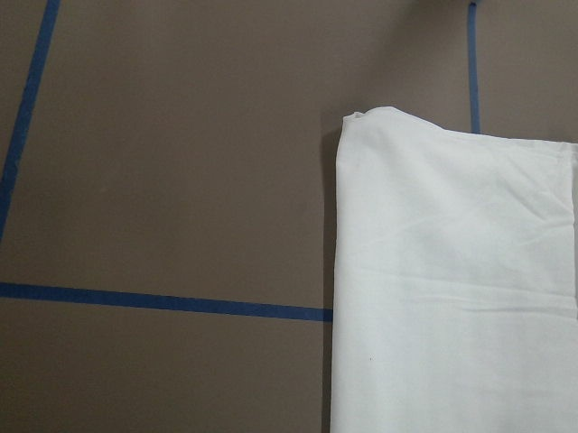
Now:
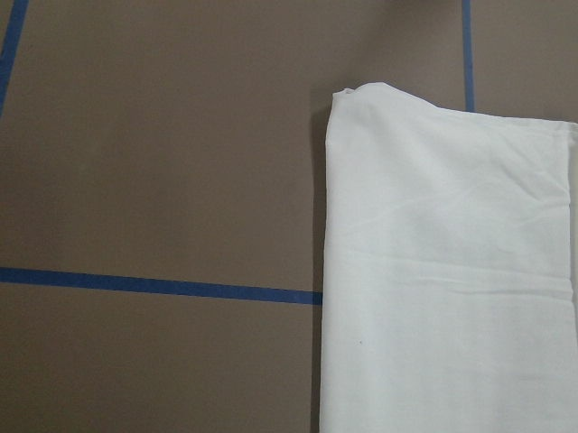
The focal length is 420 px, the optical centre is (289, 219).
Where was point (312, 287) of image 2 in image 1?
[322, 304]
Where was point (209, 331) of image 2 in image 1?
[223, 347]
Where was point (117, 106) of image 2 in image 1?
[137, 130]
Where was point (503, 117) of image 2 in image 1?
[508, 139]
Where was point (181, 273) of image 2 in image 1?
[197, 291]
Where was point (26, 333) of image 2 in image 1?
[49, 348]
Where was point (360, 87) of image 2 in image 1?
[369, 110]
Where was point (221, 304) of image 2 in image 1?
[235, 321]
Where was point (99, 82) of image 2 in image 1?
[120, 106]
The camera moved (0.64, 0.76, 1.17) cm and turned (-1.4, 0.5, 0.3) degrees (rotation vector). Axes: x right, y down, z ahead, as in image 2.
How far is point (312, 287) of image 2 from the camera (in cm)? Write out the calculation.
Same point in image 1: (322, 304)
Lens distortion: small
With the camera's turn undone = (322, 304) rotated by (1.4, -0.5, -0.3) degrees = (319, 293)
Parallax in x = 319 − 312 = 7 px, too small to triangulate
Depth by eye ≈ 32.8 cm
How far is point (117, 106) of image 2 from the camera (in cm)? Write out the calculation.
Same point in image 1: (137, 130)
Lens distortion: small
With the camera's turn undone = (137, 130) rotated by (1.4, -0.5, -0.3) degrees = (131, 120)
Parallax in x = 131 − 117 = 14 px
Pixels from centre = 131 − 289 = -158 px
Depth = (focal length × move right − pixels from centre × move ahead) / parallax = (420 × 0.64 − (-158) × 1.17) / 14 = (268.8 − (-184.86)) / 14 = 453.66 / 14 = 32.4 cm
